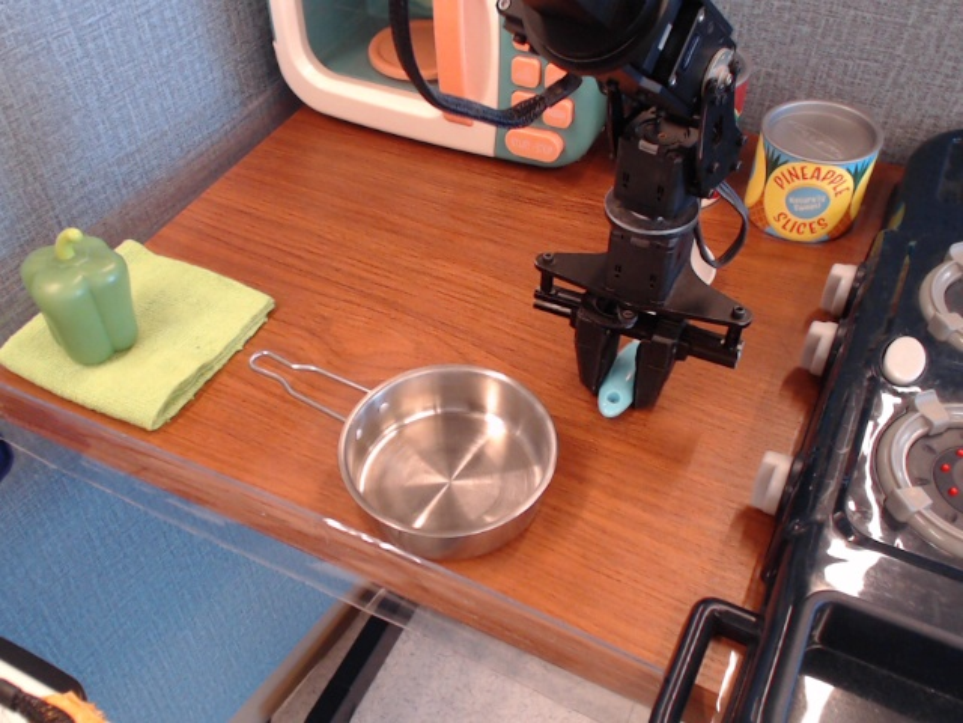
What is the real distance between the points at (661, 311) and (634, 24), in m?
0.17
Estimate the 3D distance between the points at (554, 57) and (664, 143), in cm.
9.9
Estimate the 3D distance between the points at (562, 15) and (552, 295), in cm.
21.2
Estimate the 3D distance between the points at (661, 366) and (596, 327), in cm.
3.5
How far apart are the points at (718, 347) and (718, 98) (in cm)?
12.5
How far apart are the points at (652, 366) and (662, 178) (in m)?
0.10
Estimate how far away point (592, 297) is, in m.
0.43
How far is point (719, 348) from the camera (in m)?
0.41
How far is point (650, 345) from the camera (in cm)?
41.9
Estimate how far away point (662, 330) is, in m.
0.42
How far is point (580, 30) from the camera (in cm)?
24.5
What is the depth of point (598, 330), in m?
0.43
